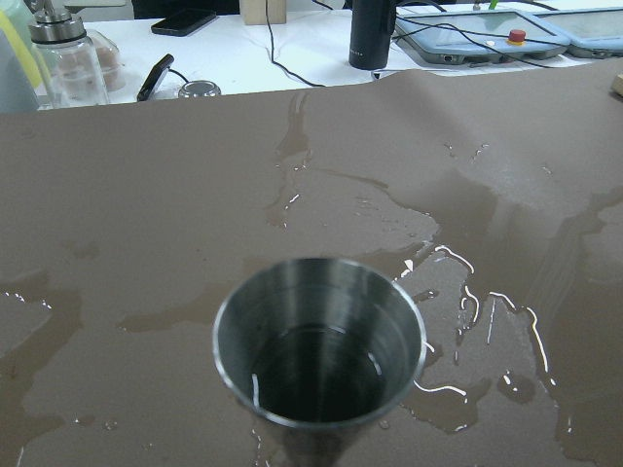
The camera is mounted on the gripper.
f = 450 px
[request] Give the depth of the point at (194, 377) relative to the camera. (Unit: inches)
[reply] I'd say 8.6 inches.
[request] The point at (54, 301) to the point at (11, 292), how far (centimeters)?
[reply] Best guess: 2.8 centimeters.
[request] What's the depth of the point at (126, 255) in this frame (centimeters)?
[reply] Somewhere near 28.4 centimeters.
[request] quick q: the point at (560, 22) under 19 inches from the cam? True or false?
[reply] False.
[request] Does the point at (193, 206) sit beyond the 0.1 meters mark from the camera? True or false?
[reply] True.
